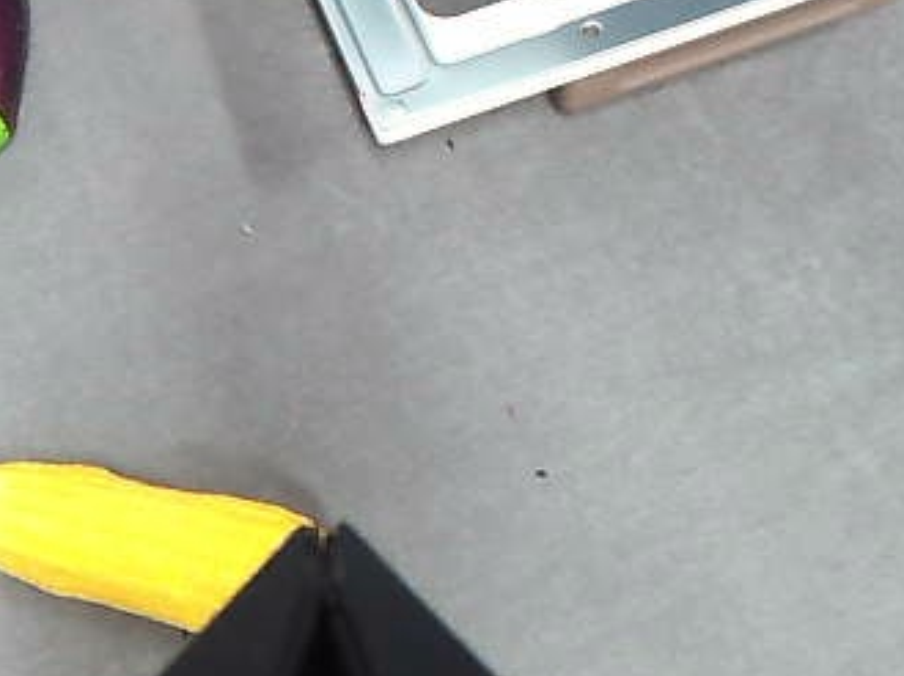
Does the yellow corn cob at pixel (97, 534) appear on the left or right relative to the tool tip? left
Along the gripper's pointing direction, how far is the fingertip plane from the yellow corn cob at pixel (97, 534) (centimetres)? ~23.8 cm
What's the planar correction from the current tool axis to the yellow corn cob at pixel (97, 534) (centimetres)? 7.2 cm to the left and 13.1 cm down
